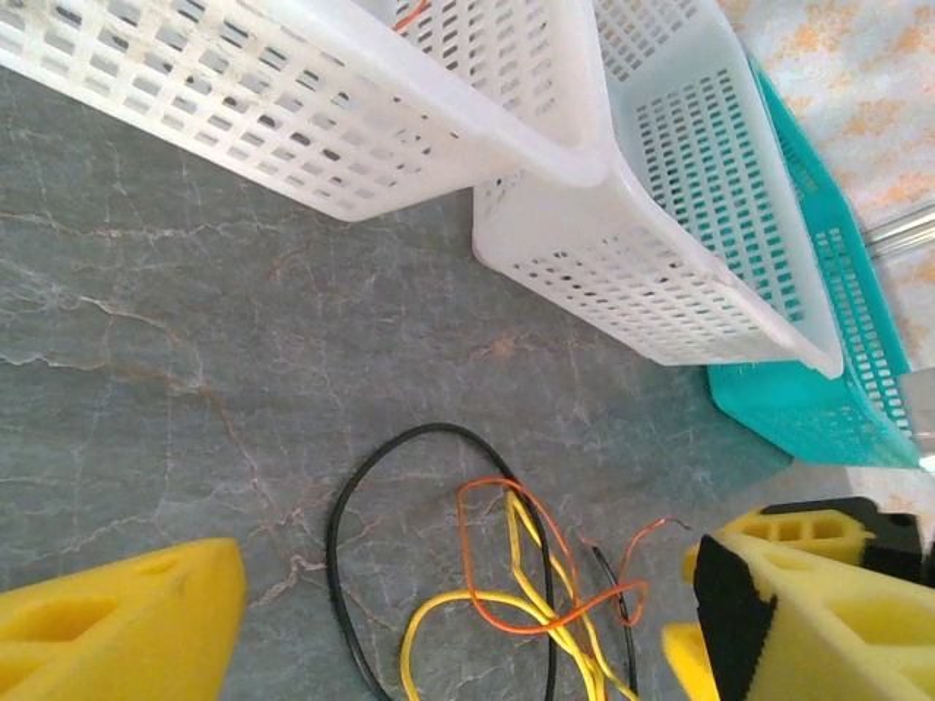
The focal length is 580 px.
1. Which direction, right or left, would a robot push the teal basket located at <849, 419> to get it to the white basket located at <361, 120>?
left
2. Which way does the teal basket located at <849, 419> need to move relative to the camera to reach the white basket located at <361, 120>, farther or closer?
closer
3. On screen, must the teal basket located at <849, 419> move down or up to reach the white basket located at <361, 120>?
up
